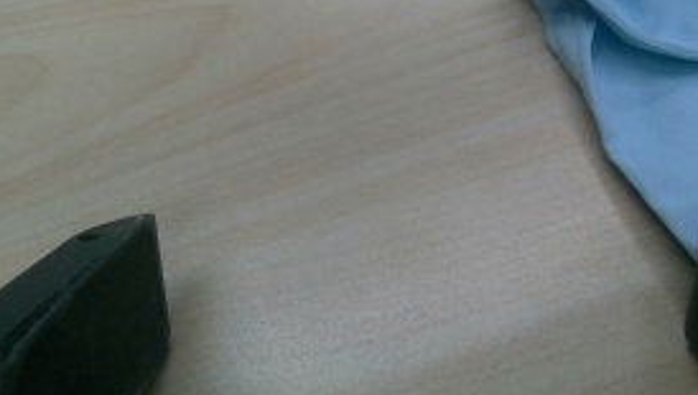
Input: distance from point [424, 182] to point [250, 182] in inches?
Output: Approximately 1.4 inches
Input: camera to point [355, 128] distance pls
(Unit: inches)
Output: Approximately 4.7 inches
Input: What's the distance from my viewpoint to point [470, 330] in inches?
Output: Approximately 3.9 inches
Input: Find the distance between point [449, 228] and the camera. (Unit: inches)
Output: Approximately 4.2 inches
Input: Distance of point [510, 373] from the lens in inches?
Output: Approximately 3.7 inches
